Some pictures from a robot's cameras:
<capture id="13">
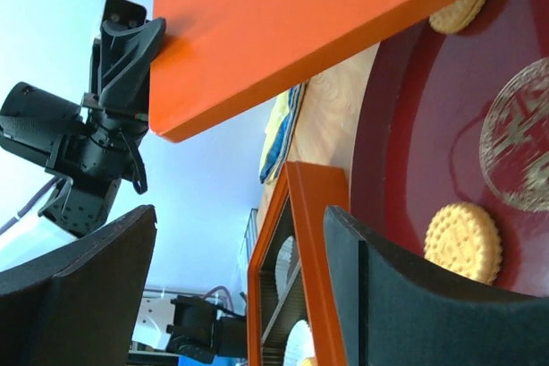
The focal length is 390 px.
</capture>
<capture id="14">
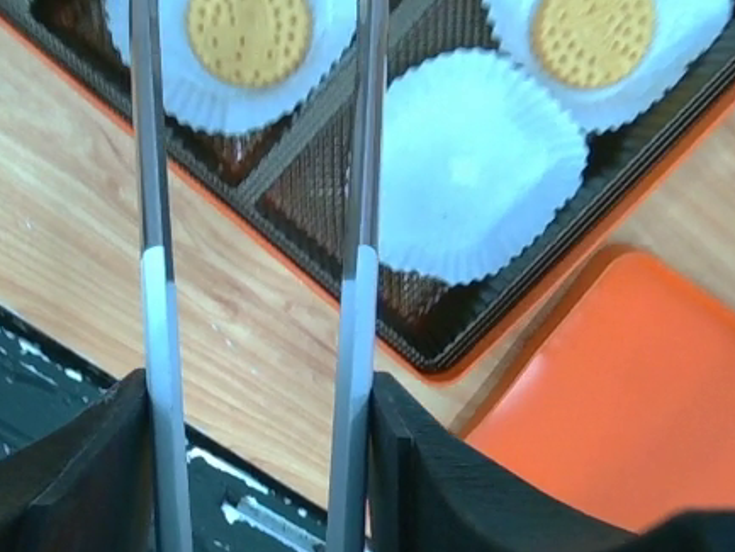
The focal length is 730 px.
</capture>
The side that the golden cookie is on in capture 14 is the left.
